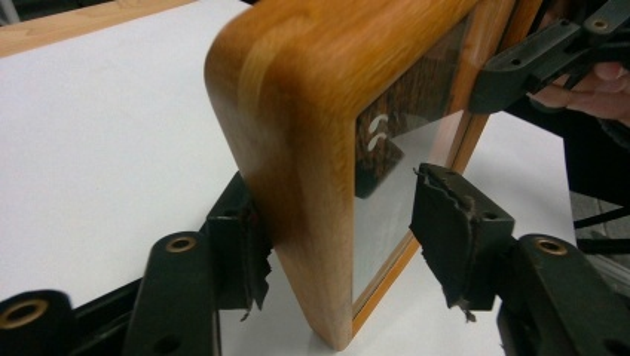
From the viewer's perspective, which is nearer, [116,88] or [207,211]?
[207,211]

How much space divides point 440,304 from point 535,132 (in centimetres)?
29.3

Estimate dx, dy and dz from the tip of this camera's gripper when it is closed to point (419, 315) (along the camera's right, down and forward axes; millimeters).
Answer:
(54, 76, 82)

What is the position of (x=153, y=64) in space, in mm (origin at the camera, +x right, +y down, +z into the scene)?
(-159, -113, 316)

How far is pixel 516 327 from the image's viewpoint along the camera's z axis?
6.8 centimetres

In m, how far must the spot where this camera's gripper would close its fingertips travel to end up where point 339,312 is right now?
0.04

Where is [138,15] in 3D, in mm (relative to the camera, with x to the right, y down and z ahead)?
(-228, -211, 414)

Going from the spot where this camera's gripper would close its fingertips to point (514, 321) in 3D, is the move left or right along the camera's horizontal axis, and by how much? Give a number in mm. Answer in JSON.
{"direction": "right", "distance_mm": 34}

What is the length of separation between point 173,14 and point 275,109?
0.44 meters

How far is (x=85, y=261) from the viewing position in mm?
176

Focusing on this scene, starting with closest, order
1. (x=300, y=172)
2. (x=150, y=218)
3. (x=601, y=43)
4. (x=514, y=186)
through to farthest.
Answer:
(x=300, y=172)
(x=601, y=43)
(x=150, y=218)
(x=514, y=186)

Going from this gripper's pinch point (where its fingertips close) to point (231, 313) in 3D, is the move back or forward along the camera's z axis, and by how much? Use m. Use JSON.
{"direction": "forward", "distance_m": 0.061}

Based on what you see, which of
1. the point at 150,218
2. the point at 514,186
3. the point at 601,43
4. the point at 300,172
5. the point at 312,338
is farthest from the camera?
the point at 514,186

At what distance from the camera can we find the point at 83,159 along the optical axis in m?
0.22

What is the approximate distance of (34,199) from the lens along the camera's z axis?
194 millimetres

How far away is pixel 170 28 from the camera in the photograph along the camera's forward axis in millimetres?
372

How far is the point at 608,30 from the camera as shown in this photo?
110 millimetres

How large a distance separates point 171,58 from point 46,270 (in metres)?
0.24

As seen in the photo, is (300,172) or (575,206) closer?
(300,172)

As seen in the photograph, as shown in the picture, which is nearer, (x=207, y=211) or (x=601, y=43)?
(x=601, y=43)

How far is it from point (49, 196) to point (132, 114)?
0.300 feet

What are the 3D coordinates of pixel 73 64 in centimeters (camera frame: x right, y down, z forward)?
(-21.9, -10.4, 29.0)

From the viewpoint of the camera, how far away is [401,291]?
8.02 inches

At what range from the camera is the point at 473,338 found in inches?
7.55

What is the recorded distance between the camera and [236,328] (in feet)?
0.56

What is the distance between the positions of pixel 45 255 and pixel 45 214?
2.9cm

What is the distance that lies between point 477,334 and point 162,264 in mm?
198
